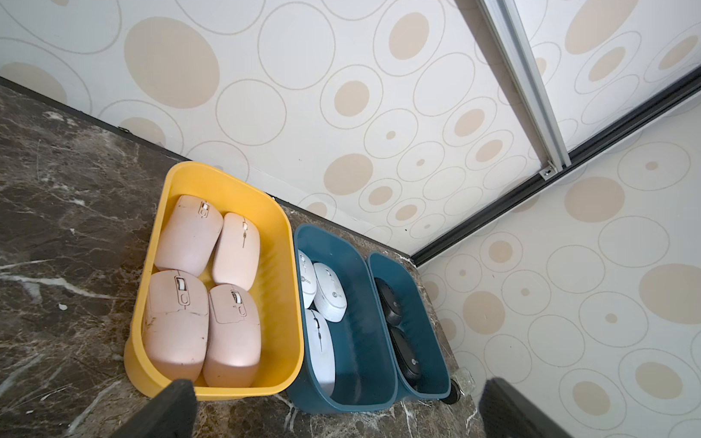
Question: Checking: how far is the point at (288, 129) from my camera right now?
Answer: About 48 cm from the camera.

Question: How far off is the point at (379, 101) from whoever took this picture?
Answer: 49 cm.

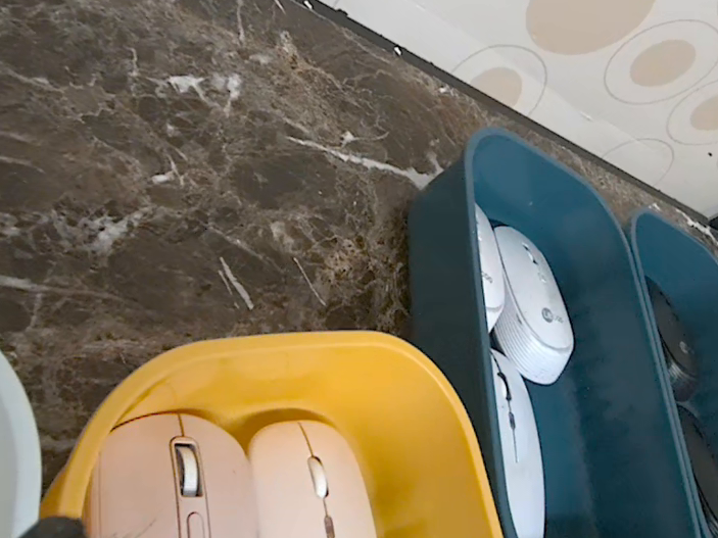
Question: Checking: how far is the point at (385, 109) from my camera right now?
Answer: About 45 cm from the camera.

Question: How far off is the point at (288, 306) from whoever took this picture?
Answer: 34 cm.

